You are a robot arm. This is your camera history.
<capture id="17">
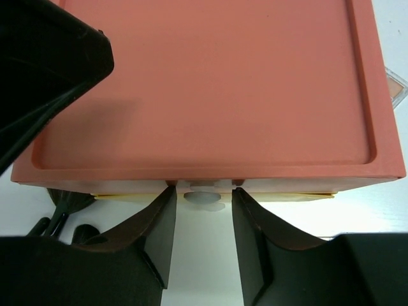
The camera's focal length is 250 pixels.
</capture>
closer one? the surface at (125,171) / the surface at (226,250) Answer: surface at (125,171)
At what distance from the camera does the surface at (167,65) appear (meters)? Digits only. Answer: 0.128
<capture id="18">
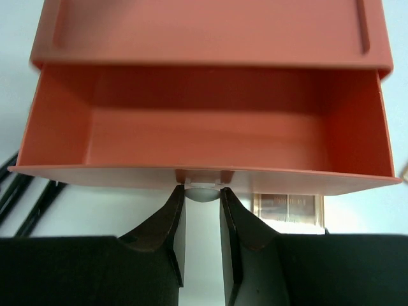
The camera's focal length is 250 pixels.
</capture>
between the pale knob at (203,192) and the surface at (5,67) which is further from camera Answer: surface at (5,67)
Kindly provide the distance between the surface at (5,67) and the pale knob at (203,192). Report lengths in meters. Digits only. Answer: 0.312
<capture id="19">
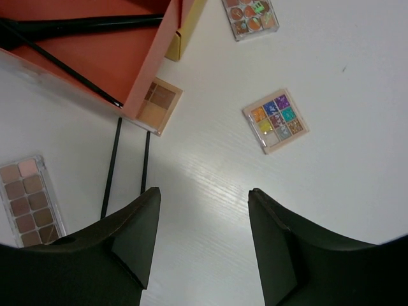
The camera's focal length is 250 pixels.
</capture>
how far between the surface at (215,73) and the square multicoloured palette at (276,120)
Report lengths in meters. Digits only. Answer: 0.107
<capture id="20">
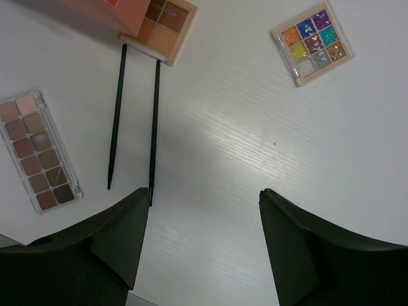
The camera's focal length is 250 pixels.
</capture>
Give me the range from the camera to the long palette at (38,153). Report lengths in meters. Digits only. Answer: 0.276
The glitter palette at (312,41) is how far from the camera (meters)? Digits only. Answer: 0.280
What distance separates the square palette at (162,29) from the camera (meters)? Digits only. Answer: 0.268
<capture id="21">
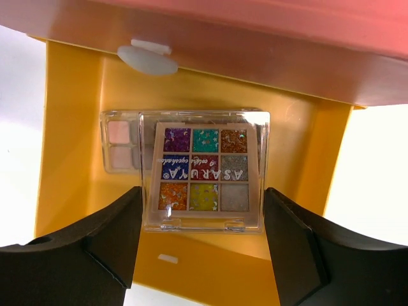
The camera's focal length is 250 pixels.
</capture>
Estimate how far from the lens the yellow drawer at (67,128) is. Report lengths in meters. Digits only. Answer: 0.184
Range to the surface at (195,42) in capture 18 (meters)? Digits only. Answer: 0.132
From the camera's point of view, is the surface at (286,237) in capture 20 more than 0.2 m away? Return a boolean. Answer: false
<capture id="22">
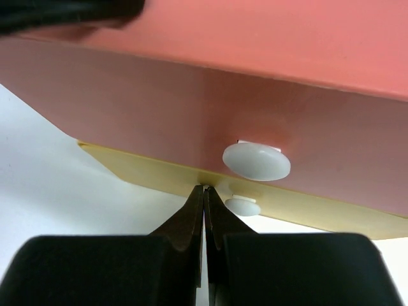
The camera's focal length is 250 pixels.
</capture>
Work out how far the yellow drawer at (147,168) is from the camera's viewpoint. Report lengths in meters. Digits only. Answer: 0.147
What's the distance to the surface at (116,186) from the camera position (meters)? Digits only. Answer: 0.197
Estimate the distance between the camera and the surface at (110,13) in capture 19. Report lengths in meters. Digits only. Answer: 0.254
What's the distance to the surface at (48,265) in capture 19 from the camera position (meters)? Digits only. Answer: 0.046
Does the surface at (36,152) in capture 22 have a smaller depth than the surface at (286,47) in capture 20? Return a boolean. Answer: true
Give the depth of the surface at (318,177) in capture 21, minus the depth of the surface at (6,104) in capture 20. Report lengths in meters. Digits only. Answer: -0.101
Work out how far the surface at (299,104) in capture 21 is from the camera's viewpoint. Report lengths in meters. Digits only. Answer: 0.188
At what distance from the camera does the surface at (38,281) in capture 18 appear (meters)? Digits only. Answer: 0.030
